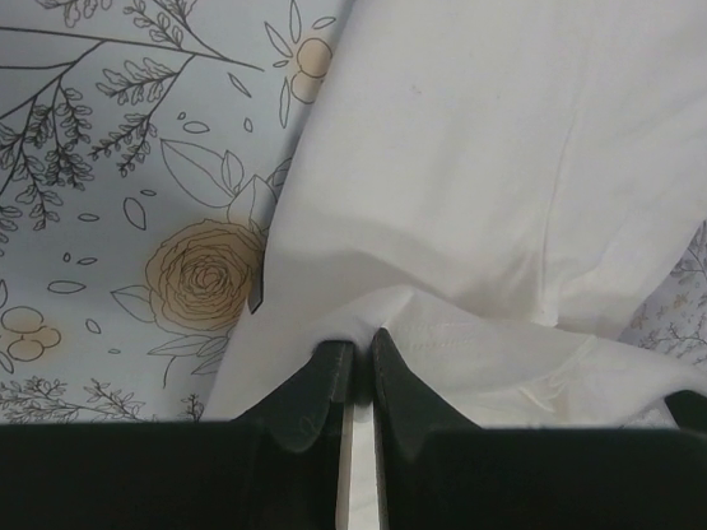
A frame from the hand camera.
| camera-to-surface at (437,222) distance | 17.9 cm |
| front-most of the surface at (31,122), the surface at (340,37) | the surface at (31,122) |
| the surface at (702,47)/the surface at (148,227) farther from lens | the surface at (702,47) |
